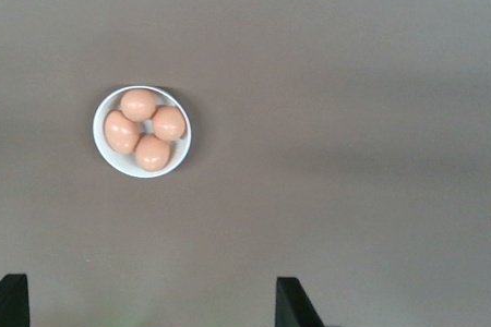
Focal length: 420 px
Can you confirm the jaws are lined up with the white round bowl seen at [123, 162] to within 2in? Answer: No
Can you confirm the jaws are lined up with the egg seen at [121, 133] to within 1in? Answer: No
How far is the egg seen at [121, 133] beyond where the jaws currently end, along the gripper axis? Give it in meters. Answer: 0.358m
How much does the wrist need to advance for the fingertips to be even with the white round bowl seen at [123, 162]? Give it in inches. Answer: 14.8in
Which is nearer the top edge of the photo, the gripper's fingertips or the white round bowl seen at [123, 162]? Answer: The white round bowl seen at [123, 162]
